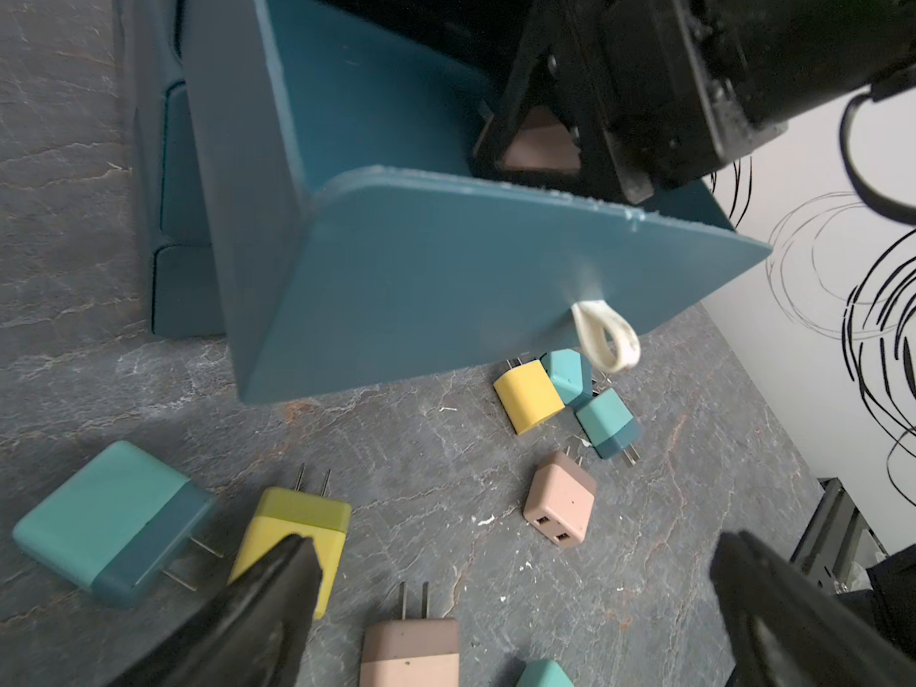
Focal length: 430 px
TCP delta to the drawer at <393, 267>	2.2 centimetres left, 5.9 centimetres up and 1.0 centimetres forward
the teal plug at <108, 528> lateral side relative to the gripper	left
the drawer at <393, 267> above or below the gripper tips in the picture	above
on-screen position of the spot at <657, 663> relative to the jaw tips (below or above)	below
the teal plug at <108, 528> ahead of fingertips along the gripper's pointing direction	4.5 centimetres
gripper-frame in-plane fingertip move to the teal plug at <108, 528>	15.1 centimetres left and 5.2 centimetres down
